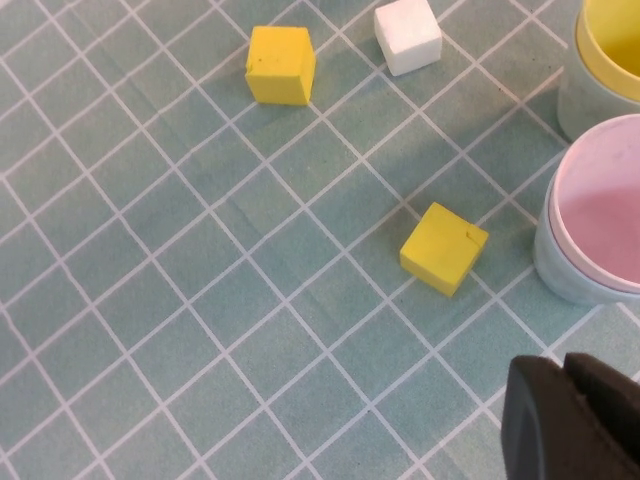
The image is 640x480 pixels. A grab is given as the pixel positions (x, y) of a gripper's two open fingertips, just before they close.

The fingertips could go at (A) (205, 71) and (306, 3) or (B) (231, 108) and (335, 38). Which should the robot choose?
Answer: B

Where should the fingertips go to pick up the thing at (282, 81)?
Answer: [[242, 74], [329, 77]]

